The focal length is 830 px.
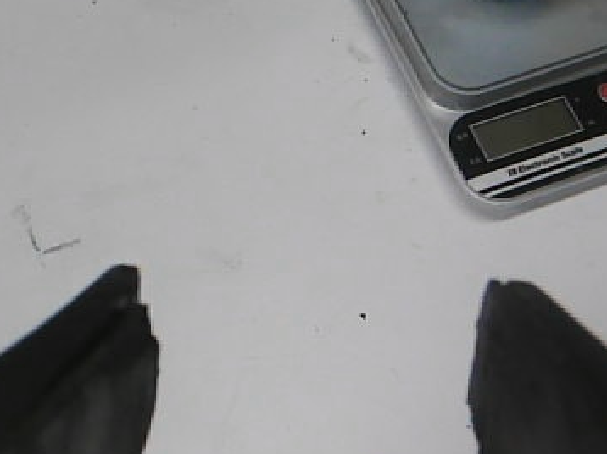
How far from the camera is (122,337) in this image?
10.8 cm

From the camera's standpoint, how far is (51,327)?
10.0cm

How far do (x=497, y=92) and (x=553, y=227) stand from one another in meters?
0.07

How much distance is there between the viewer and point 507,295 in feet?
0.37

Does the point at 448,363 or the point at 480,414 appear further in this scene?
the point at 448,363

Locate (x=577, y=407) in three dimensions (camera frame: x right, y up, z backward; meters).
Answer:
(0.029, -0.019, -0.091)

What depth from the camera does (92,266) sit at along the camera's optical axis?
0.39 m

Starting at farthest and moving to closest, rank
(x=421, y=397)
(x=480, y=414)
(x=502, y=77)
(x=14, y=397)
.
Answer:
(x=502, y=77)
(x=421, y=397)
(x=480, y=414)
(x=14, y=397)

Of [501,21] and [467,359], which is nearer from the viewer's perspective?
[467,359]

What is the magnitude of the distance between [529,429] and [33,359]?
2.29 inches

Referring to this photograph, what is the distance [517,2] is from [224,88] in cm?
15.8

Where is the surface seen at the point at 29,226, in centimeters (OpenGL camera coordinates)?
(-12.8, 0.1, -39.7)

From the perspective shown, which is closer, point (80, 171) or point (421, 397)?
point (421, 397)

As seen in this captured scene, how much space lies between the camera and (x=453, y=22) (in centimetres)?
40.9

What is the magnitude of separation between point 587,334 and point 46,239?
33.2 centimetres

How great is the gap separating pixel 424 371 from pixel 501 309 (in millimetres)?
271

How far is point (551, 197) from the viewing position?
0.41 meters

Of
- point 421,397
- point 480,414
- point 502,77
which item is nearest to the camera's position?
point 480,414

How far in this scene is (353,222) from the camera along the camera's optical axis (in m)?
0.40

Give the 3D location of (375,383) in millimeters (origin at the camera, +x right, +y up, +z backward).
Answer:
(32, -69, -376)

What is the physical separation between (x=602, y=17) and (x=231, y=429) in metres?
0.27

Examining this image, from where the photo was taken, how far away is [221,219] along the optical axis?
1.320 feet

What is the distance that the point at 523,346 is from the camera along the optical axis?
10.6 centimetres
